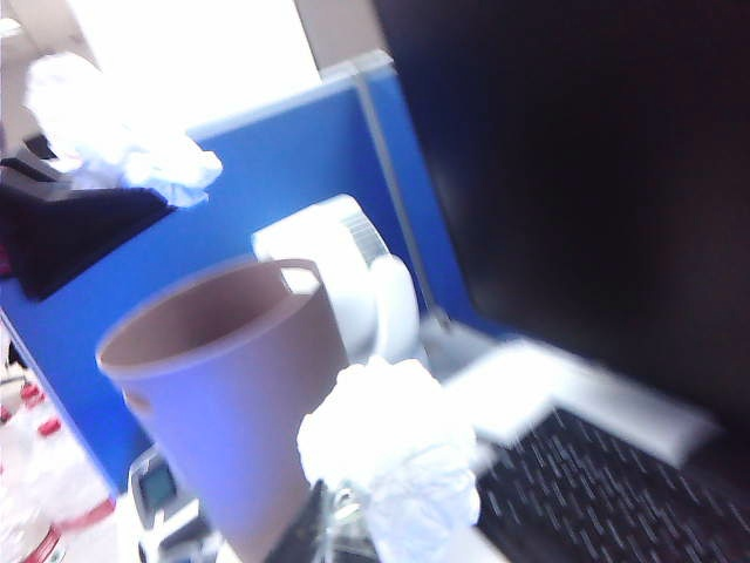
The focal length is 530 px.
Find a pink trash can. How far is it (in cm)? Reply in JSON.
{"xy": [223, 398], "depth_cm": 39.5}
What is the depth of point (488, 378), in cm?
68.3
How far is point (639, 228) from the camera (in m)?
0.340
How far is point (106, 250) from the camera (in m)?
0.266
